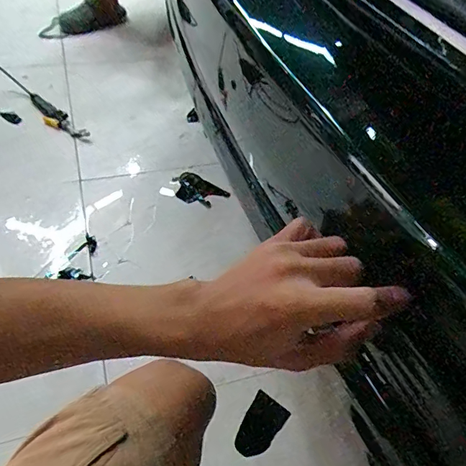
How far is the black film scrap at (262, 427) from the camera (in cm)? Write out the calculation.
Endpoints: (276, 400), (239, 453)
Real span: about 11.1 cm
Span in the image = sqrt((276 - 239)^2 + (453 - 400)^2) = 65 px
Focal length: about 440 px
Depth = focal length * real span / span in the image = 440 * 11.1 / 65 = 75.1 cm
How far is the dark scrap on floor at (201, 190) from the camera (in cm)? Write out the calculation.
Endpoints: (183, 172), (228, 197)
Real span: about 13.1 cm
Span in the image = sqrt((228 - 183)^2 + (197 - 172)^2) = 51 px
Depth = focal length * real span / span in the image = 440 * 13.1 / 51 = 113.0 cm
